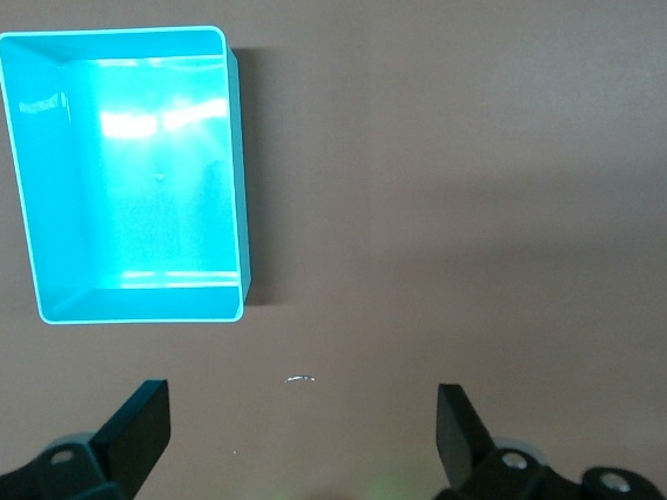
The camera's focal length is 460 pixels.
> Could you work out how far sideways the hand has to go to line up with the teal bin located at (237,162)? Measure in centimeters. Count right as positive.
-10
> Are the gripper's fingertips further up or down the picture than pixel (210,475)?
up
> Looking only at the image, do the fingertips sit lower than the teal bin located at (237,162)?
yes
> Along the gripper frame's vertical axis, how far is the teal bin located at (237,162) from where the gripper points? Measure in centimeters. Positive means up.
12
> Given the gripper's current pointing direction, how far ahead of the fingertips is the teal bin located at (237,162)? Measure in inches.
15
